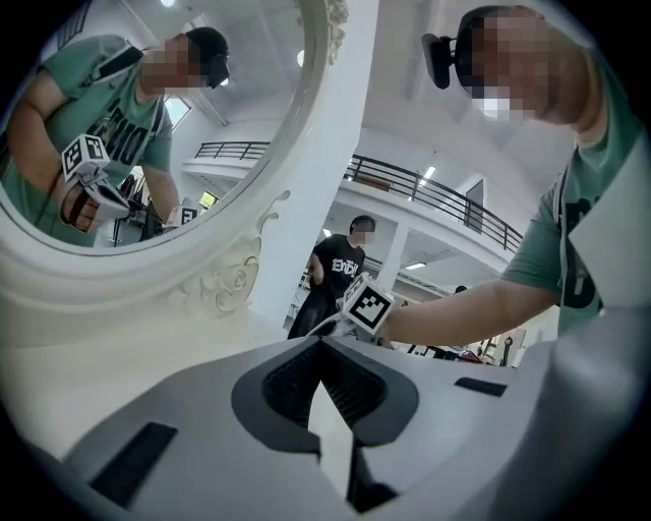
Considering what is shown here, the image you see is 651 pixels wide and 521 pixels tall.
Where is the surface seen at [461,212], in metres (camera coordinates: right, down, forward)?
(2.959, -1.045, 2.601)

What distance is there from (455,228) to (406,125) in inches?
114.79

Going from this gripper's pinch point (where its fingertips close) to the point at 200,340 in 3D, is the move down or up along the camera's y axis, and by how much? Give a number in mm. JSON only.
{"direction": "down", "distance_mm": 81}

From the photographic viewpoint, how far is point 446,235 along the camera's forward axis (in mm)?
2385

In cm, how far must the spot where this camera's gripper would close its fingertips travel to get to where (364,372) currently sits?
5.2

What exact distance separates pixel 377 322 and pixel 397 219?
9.014 ft

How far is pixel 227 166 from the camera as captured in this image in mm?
3279

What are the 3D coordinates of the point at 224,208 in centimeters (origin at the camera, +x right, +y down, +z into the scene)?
(-16.9, -8.8, 22.5)

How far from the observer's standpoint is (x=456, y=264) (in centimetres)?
294.1

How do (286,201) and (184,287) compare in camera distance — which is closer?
(184,287)

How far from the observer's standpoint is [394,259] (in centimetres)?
250.4

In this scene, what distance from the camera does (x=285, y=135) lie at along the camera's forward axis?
0.895 ft

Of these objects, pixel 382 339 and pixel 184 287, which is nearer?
pixel 184 287

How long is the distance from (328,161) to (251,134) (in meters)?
4.666

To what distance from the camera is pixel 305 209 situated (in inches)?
20.47

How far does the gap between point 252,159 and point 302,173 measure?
4160mm

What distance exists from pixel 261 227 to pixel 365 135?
16.179 ft

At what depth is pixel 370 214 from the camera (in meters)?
2.720

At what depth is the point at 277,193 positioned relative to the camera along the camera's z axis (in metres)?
0.305

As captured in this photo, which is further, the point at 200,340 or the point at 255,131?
the point at 255,131

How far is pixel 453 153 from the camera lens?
9.243 ft

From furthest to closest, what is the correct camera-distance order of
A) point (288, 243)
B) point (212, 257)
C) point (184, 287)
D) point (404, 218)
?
point (404, 218) → point (288, 243) → point (212, 257) → point (184, 287)

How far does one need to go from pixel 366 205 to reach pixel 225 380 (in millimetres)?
2944

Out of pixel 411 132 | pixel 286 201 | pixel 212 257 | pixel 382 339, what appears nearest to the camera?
pixel 212 257

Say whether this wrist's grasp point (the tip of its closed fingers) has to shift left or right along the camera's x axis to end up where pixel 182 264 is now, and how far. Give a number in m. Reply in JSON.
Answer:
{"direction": "left", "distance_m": 0.194}

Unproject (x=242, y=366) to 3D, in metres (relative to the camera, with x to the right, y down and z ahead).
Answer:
(-0.038, 0.050, 0.058)

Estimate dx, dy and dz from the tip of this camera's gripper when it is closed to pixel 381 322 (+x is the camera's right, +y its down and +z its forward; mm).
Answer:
(85, 48, 122)
